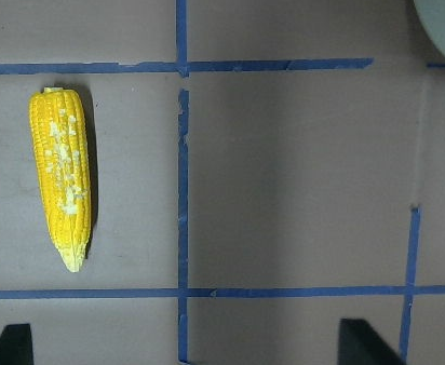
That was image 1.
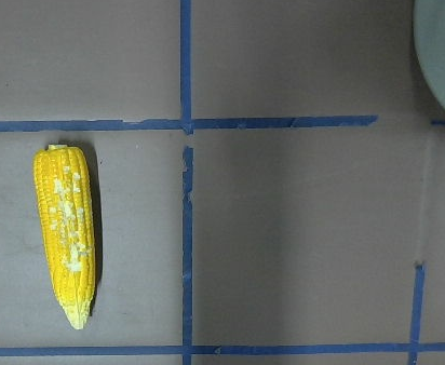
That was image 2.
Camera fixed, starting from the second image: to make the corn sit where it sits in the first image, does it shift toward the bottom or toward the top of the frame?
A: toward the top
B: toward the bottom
A
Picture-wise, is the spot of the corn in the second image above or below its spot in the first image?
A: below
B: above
A
